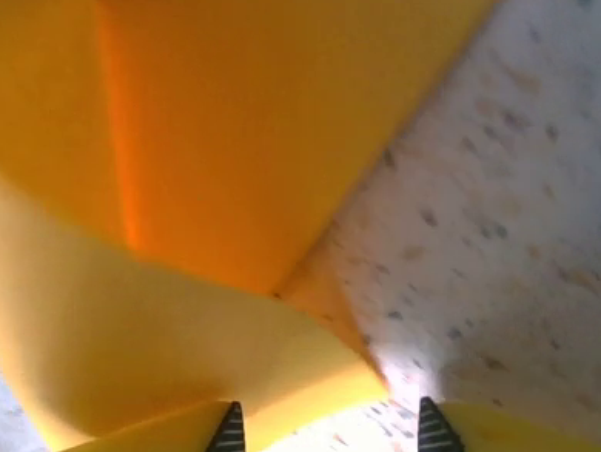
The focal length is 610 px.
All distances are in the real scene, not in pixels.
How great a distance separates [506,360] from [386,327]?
0.76 inches

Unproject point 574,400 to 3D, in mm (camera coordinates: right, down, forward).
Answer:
(36, 23, 79)

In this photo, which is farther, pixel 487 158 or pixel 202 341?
pixel 202 341

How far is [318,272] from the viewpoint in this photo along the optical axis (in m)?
0.098

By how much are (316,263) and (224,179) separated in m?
0.020

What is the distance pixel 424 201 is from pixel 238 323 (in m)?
0.039

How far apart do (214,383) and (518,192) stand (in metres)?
0.061

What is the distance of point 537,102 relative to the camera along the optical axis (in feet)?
0.213

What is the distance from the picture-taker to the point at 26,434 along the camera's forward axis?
9.58 inches

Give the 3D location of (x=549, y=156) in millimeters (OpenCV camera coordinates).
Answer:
(28, -8, 67)

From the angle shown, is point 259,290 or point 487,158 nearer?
point 487,158

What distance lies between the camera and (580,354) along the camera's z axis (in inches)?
2.98

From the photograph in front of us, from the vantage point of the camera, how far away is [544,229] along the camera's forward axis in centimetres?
7.1

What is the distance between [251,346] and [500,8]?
66 millimetres

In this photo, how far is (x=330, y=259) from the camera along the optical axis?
0.095 metres

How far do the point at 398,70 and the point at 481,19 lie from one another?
11mm

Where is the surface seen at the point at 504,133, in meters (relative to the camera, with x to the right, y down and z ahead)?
(0.024, -0.011, 0.069)

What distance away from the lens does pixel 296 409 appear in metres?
0.111

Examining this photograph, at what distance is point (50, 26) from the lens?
8.2 centimetres

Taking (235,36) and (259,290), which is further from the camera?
(259,290)

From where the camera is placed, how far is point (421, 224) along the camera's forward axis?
0.268ft
